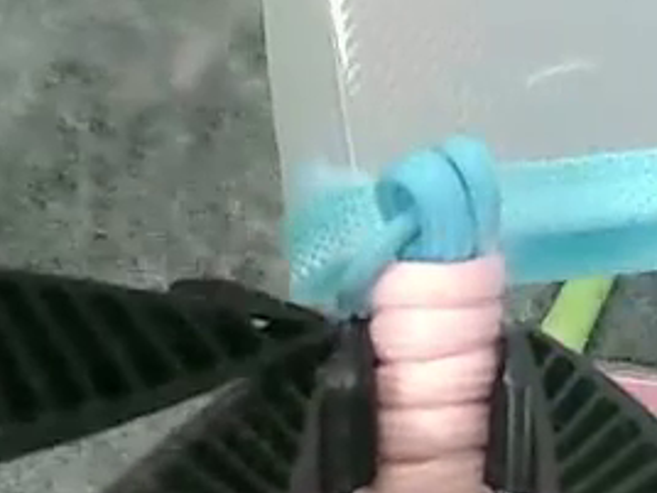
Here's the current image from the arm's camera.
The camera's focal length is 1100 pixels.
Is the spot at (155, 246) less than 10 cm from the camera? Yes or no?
no
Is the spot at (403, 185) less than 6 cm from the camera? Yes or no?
no
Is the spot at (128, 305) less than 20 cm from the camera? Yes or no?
yes
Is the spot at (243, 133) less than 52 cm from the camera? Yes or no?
yes
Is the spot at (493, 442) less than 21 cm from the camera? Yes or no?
yes
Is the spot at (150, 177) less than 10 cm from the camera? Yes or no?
no
